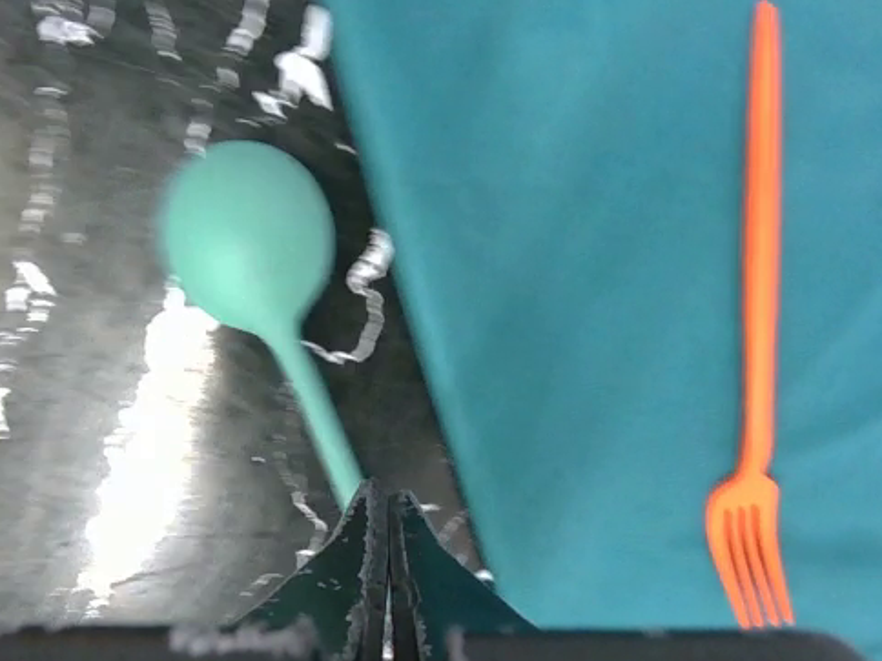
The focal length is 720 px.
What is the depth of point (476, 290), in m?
0.192
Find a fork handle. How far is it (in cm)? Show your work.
Pixel: (762, 150)
Opposite edges: (757, 470), (765, 1)
Span in pixels = √((765 - 757)² + (470 - 1)²) = 469 px
Real span ≈ 13.2 cm
Distance = focal length × real span / span in pixels = 720 × 13.2 / 469 = 20.3 cm
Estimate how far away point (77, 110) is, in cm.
16.6
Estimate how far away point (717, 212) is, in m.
0.198
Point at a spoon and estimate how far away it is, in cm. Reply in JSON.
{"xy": [248, 228], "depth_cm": 16.5}
